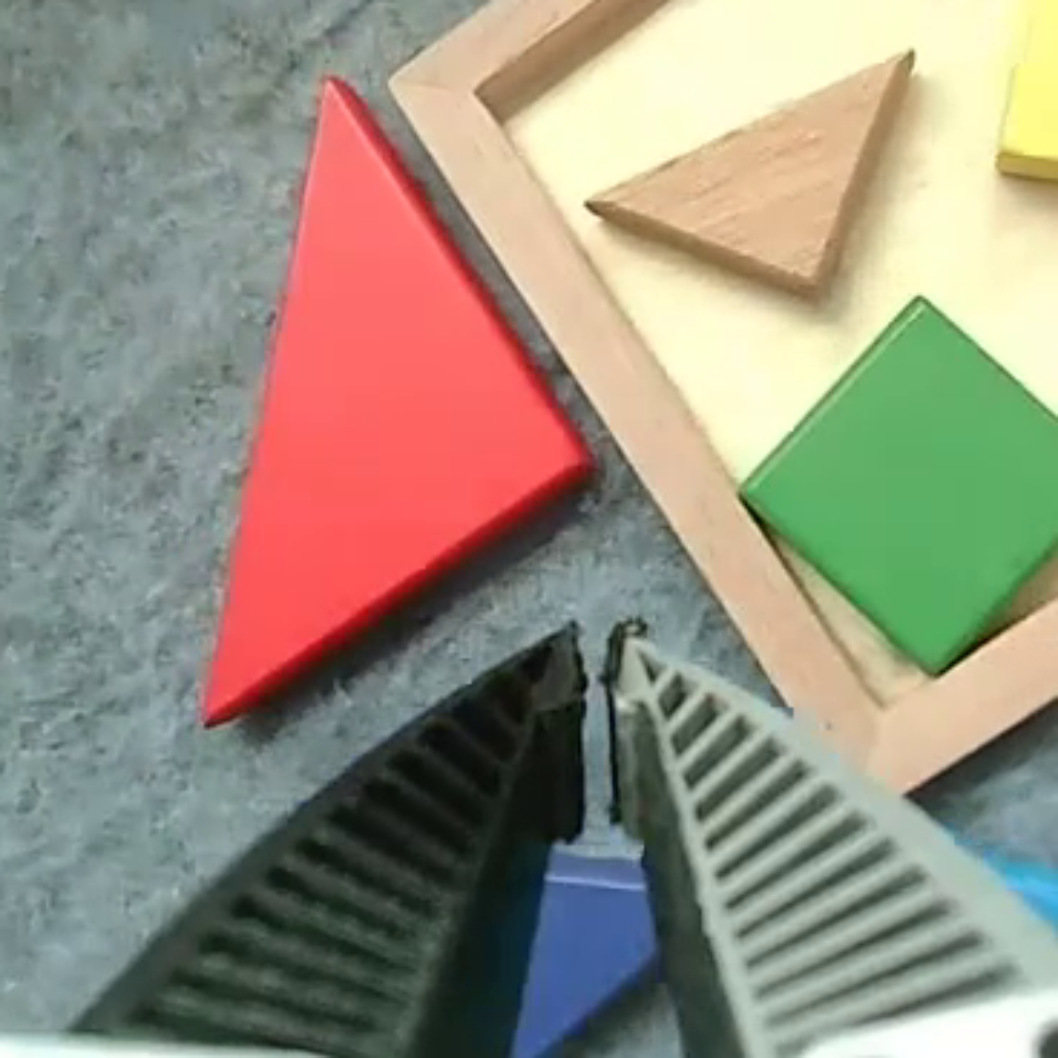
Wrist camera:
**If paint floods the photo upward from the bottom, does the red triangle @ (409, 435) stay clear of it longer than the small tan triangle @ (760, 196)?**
no

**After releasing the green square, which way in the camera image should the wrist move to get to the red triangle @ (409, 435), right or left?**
left

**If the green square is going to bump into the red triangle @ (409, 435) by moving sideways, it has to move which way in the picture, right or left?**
left

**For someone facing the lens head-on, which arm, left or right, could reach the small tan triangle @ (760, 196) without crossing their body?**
left

